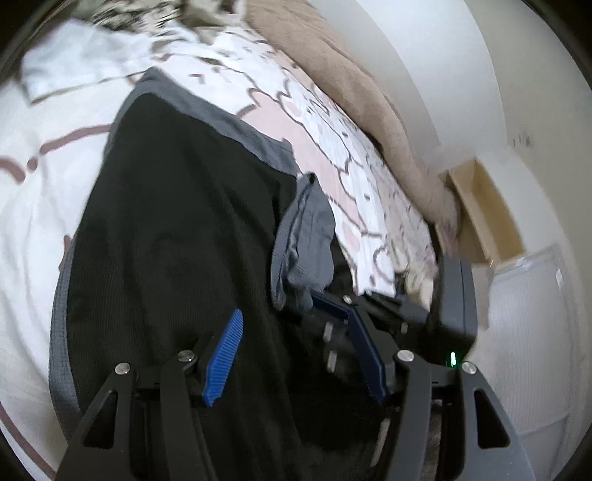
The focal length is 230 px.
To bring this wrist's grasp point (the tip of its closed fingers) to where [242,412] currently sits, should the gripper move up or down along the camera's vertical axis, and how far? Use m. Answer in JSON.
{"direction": "down", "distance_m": 0.081}

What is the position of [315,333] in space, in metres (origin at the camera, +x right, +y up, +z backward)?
(0.018, -0.067, -0.180)

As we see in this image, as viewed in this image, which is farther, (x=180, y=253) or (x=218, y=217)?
(x=218, y=217)

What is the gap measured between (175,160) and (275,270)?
0.447ft

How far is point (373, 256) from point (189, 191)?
40.4 cm

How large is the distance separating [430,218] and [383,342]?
1465mm

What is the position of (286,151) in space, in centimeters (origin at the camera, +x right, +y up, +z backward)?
(-0.9, 14.7, -30.7)

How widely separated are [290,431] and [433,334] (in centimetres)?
14.3

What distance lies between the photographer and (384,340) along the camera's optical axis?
0.083 m

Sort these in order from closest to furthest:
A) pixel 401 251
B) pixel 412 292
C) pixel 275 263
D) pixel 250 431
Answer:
pixel 250 431 < pixel 275 263 < pixel 412 292 < pixel 401 251

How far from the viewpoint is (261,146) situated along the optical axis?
277 millimetres

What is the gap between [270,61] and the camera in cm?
46.2

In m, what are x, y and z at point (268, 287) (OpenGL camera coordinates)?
(-0.023, -0.032, -0.206)

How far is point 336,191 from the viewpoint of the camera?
1.456ft

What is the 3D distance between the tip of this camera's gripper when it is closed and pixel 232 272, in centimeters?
6.9

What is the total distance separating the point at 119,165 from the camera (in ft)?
0.404

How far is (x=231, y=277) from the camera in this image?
0.175 metres

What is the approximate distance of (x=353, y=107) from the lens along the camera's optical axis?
0.777 m

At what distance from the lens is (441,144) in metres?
1.140

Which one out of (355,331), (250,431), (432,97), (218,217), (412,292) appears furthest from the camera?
(432,97)

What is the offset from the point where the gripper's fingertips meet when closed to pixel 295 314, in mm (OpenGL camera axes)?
(2, -19, -63)

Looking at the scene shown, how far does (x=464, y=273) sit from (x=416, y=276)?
0.401 m

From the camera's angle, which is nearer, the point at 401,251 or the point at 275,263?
the point at 275,263

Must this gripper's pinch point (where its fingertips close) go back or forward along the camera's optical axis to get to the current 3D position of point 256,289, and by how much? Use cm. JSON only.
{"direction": "forward", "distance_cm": 6.2}

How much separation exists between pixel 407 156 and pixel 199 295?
1138 millimetres

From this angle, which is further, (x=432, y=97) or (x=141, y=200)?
(x=432, y=97)

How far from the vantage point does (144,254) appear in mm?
121
